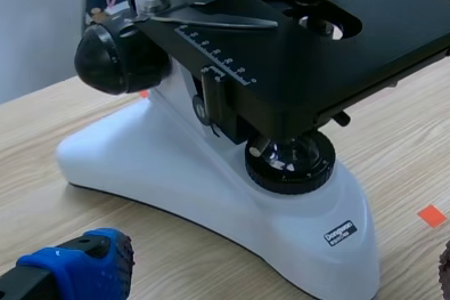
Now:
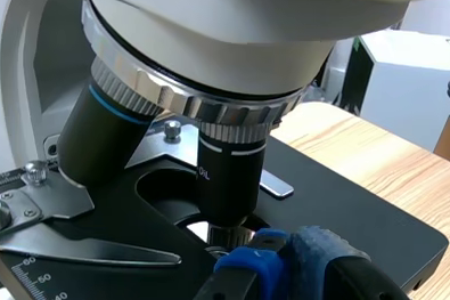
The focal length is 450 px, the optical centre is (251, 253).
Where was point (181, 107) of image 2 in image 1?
out of view
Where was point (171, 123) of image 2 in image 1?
out of view
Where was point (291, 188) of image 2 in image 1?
out of view
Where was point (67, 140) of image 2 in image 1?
out of view
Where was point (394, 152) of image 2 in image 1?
out of view
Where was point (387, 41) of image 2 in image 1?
out of view
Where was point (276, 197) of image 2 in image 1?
out of view
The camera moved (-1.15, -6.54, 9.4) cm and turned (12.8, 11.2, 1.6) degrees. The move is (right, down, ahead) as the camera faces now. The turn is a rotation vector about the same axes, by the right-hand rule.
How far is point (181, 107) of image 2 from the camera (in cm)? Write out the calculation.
In image 1: out of view, so can't triangulate
Depth ≈ 11.5 cm
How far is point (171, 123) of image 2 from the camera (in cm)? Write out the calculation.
In image 1: out of view, so can't triangulate
Depth ≈ 21.6 cm
